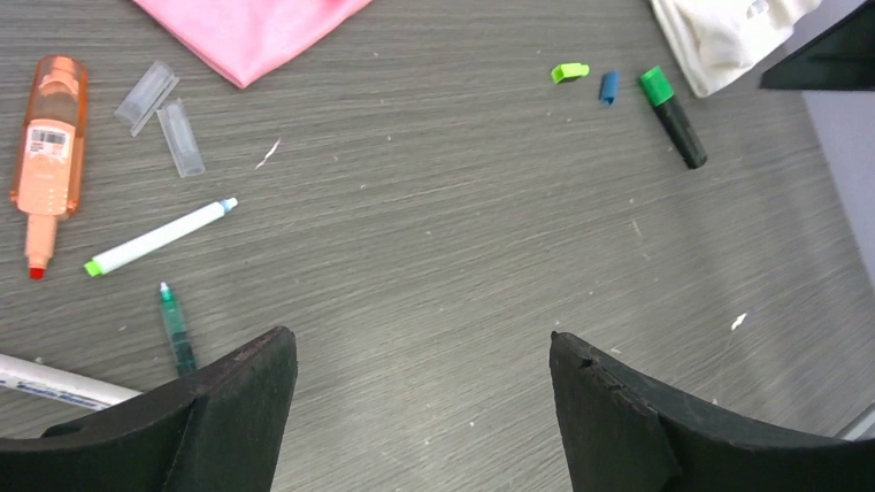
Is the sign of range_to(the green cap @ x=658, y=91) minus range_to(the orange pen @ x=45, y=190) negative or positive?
Positive.
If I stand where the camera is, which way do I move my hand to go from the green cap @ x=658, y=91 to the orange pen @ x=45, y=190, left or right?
Left.
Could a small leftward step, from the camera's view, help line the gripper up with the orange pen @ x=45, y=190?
Yes.
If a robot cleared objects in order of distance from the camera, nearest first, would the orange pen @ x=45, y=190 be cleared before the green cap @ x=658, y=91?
Yes.
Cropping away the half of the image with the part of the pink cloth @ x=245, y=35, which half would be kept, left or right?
Right.
